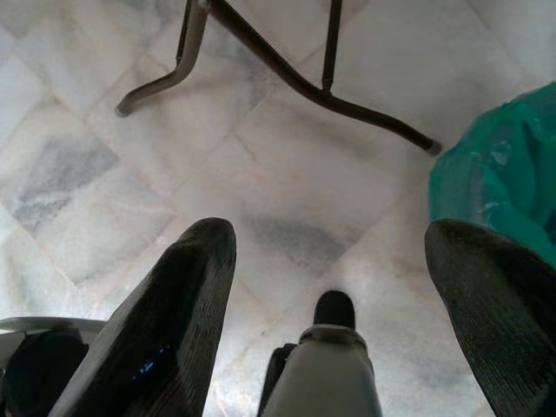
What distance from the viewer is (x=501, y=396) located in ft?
0.22

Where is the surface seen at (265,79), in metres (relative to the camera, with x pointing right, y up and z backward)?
(-0.027, 0.254, -0.712)

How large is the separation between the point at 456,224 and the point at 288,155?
1.965 feet

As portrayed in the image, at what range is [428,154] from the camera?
63.9cm

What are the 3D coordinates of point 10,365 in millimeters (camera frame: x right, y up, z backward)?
(-235, -141, -306)

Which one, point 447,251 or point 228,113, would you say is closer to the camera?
point 447,251

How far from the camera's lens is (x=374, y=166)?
651mm

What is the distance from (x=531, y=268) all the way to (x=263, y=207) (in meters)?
0.61

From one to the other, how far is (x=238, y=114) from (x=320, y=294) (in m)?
0.39

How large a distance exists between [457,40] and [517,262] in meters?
0.75

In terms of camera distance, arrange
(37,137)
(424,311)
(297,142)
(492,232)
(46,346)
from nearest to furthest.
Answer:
(492,232) < (46,346) < (424,311) < (297,142) < (37,137)

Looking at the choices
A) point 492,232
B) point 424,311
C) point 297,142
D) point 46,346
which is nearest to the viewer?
point 492,232

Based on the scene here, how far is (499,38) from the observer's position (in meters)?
0.66

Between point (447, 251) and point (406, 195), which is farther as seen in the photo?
point (406, 195)

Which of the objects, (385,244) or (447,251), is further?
(385,244)

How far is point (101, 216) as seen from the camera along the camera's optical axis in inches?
28.50

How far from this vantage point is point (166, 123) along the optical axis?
73.4 centimetres

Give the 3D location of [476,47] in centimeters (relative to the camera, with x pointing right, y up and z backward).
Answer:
(37.8, 30.0, -66.6)

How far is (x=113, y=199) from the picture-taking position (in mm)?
725

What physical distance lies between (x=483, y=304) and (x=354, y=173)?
59.5 cm

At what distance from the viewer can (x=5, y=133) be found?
2.628 feet

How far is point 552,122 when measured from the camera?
14.20 inches

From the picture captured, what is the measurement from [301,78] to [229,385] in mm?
533
